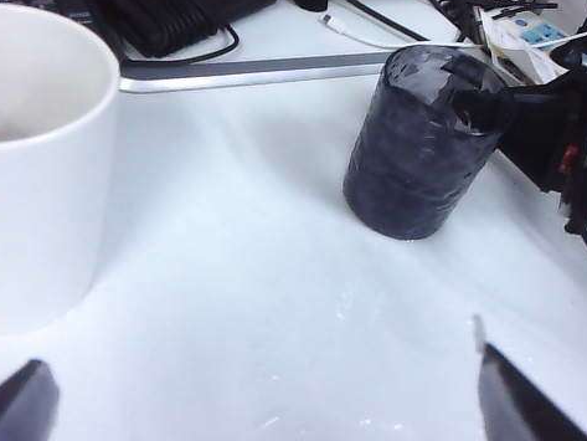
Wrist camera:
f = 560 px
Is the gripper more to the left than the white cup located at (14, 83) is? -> no
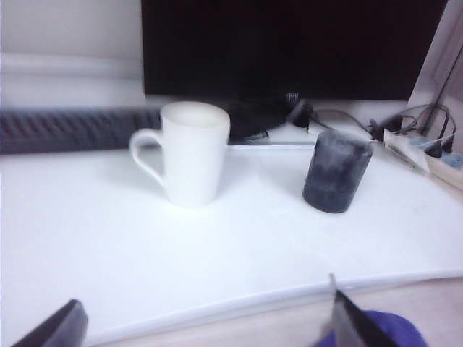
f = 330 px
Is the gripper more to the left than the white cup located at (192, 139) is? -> no
